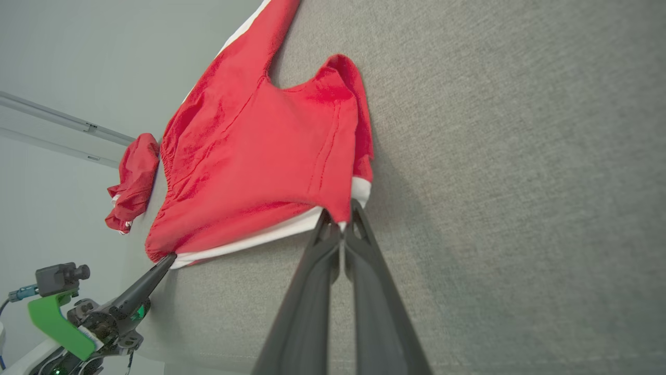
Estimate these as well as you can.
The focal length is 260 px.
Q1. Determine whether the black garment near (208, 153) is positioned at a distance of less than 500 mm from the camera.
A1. not visible

